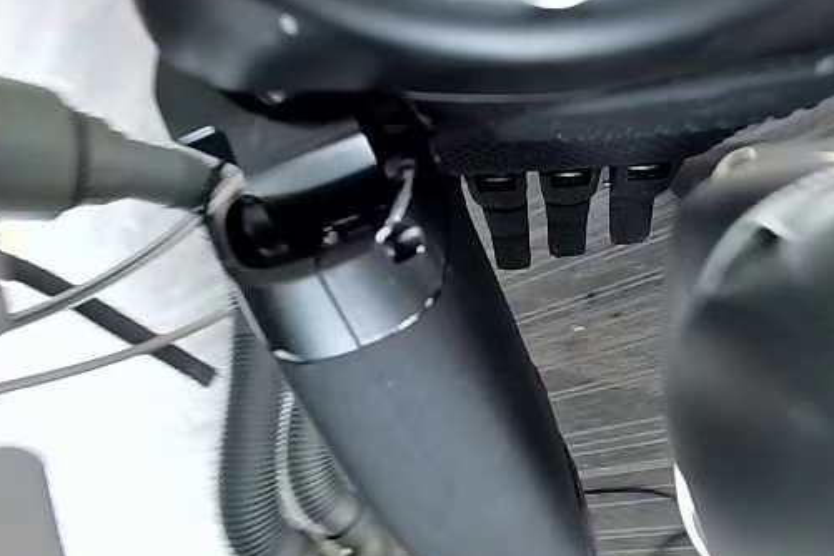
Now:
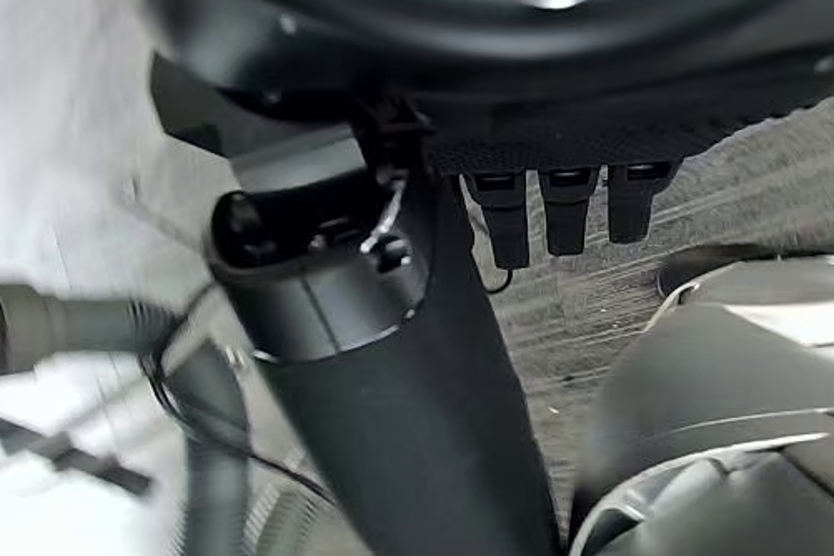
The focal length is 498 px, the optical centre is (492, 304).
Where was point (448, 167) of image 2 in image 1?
on the gripper
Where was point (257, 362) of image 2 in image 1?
on the gripper
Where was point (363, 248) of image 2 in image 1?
moved
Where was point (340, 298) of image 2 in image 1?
moved
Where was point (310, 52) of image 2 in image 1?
on the gripper
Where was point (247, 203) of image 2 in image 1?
on the gripper
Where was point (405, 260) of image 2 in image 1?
moved
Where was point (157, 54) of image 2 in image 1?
on the gripper
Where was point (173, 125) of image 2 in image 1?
on the gripper
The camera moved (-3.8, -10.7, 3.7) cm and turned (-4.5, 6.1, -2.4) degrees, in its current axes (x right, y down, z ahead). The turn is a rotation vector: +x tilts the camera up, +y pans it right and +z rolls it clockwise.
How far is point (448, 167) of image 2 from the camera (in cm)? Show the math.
Same point in image 1: it moves with the camera, so can't triangulate
Depth ~ 7.5 cm
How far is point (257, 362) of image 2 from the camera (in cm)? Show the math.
Same point in image 1: it moves with the camera, so can't triangulate
Depth ~ 7.1 cm
